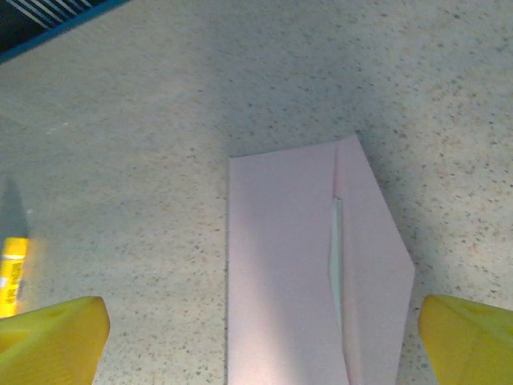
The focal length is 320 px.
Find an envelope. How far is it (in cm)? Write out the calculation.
Location: (280, 272)
Endpoints: (228, 260), (411, 260)
Span in the image = 411 - 228 = 183 px
Actual span: about 15.4 cm
Distance = focal length * actual span / span in the image = 320 * 15.4 / 183 = 26.9 cm
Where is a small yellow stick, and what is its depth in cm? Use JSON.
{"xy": [10, 272], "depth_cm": 40.3}
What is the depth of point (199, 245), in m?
0.311
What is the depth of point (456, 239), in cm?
22.0
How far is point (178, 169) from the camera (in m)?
0.343
